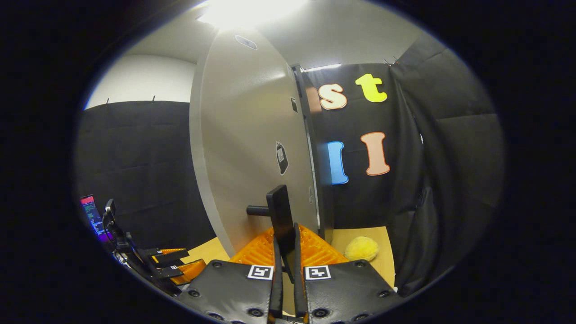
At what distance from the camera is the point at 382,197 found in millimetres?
799

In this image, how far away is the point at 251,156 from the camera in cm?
14.9

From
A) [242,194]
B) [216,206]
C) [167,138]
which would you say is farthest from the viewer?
[167,138]

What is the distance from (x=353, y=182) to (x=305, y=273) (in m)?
0.902

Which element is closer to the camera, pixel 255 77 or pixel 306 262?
pixel 306 262

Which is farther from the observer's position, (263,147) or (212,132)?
(263,147)

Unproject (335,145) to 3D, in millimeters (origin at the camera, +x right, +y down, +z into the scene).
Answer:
(285, -139, 855)

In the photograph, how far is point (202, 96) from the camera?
0.287 feet

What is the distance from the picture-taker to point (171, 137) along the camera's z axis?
0.922 meters

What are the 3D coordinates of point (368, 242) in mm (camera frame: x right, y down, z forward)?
(364, 402, 498)

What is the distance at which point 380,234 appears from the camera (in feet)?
2.201

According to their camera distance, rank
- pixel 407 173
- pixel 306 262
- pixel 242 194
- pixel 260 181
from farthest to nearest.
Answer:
1. pixel 407 173
2. pixel 260 181
3. pixel 242 194
4. pixel 306 262

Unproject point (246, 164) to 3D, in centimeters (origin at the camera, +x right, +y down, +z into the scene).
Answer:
(-4.3, -0.1, 13.9)

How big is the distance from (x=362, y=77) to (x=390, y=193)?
95.3 centimetres

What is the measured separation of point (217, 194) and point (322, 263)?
95 mm

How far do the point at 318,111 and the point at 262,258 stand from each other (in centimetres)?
55.0

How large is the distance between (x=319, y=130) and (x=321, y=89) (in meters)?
0.612

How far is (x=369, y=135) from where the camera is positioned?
0.804 meters

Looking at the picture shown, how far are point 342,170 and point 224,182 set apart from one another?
839 millimetres

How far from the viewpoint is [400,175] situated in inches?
29.15

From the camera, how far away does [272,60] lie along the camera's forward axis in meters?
0.226

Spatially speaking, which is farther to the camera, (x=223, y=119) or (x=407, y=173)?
(x=407, y=173)

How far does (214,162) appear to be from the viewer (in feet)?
0.334
